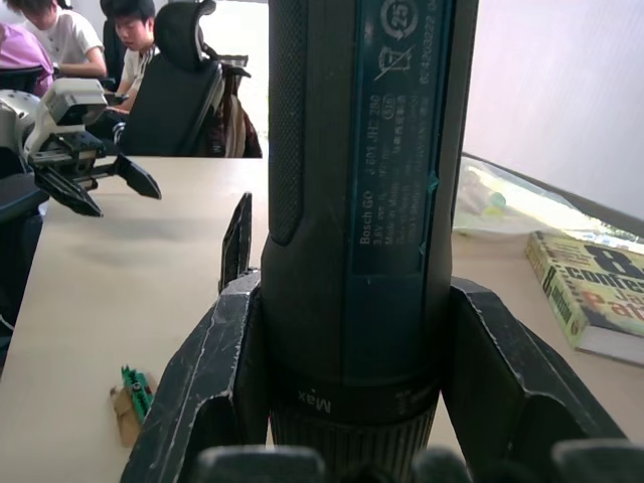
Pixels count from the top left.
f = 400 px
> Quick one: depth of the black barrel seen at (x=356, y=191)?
61 millimeters
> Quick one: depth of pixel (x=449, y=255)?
71 millimeters
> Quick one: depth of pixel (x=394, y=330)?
68 millimeters
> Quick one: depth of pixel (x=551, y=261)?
437 millimeters
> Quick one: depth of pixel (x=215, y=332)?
66 millimeters
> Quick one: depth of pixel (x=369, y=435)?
73 millimeters
